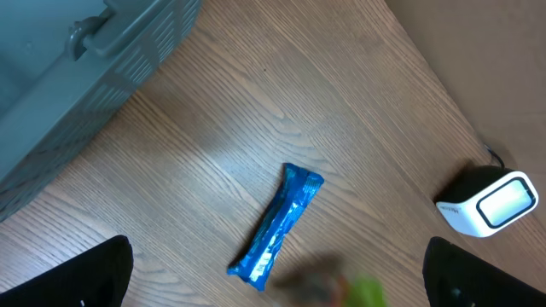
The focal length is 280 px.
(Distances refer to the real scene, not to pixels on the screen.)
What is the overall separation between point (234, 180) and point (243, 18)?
0.233 metres

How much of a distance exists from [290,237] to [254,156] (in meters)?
0.144

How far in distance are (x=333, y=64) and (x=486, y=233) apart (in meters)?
0.393

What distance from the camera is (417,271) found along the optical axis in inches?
20.61

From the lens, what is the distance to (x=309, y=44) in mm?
423

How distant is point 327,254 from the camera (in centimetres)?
46.6

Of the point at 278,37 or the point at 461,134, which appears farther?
the point at 461,134

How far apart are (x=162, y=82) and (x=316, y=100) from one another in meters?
0.226

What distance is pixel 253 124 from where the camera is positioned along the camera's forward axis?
1.346ft

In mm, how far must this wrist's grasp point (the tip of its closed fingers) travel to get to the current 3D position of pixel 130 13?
117

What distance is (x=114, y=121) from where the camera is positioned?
1.181 ft

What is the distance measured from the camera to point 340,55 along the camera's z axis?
1.439ft

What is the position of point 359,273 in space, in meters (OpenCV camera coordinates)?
(0.150, 0.211, 0.488)

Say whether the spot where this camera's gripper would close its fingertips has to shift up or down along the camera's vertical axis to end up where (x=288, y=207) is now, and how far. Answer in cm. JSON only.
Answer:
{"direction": "down", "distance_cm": 4.2}

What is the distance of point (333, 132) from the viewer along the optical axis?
1.468 ft

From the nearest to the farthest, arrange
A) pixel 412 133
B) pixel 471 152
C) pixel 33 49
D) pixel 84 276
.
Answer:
pixel 84 276 → pixel 33 49 → pixel 412 133 → pixel 471 152

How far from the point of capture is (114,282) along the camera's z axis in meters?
0.085

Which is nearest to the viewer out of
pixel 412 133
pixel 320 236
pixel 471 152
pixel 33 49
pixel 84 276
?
pixel 84 276

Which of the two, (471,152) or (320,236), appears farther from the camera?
(471,152)

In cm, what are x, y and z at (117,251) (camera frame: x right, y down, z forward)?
(-4.9, 3.0, 8.6)

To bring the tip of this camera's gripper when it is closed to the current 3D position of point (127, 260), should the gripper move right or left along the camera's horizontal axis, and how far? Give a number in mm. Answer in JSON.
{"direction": "left", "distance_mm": 49}

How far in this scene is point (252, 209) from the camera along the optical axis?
1.387 ft

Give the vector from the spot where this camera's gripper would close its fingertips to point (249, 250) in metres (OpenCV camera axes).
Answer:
(-0.036, 0.107, 0.309)

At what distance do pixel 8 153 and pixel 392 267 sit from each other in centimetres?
54.8

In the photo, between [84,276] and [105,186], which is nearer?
[84,276]

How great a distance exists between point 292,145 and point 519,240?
566 mm

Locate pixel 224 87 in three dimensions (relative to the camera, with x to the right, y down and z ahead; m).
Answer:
(-0.071, -0.095, 0.394)
